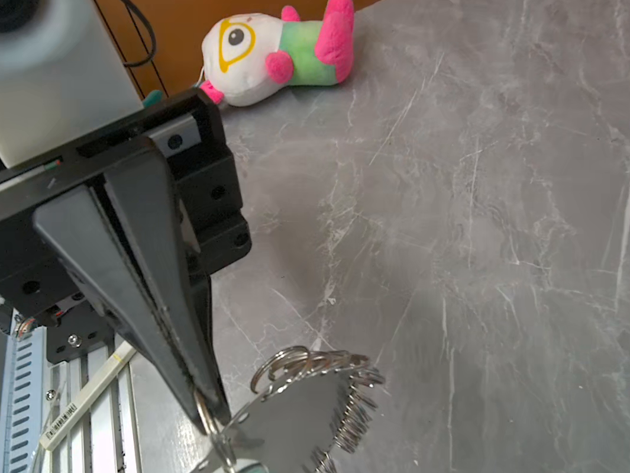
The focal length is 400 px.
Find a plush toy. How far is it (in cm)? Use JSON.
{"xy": [263, 52], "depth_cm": 46.0}
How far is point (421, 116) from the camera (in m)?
0.437
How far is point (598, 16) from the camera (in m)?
0.444
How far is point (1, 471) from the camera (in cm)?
35.6
